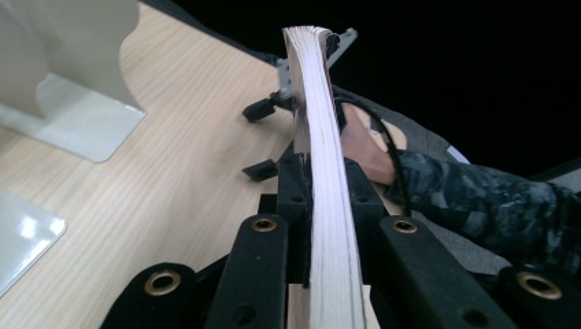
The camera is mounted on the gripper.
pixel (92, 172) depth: 0.301 m
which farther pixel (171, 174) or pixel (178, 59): Pixel (178, 59)
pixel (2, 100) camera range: 0.288 m
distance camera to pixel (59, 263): 0.248 m
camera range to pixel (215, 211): 0.321 m
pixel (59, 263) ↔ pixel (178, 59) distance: 0.305 m
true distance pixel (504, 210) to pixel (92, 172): 0.465 m
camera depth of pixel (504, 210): 0.354 m
